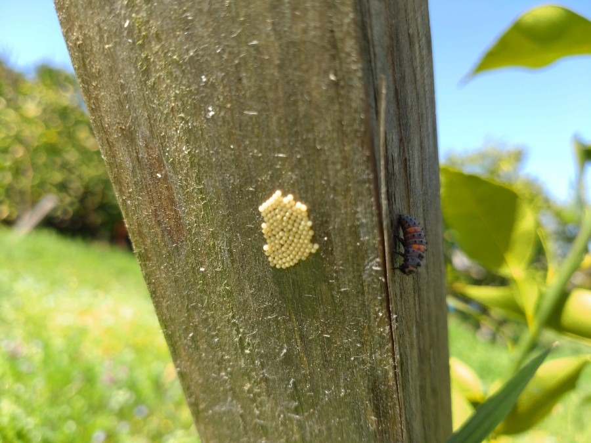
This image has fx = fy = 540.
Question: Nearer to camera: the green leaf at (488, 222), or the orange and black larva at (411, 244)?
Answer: the orange and black larva

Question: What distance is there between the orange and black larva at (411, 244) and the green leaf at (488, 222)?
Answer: 4.7 cm

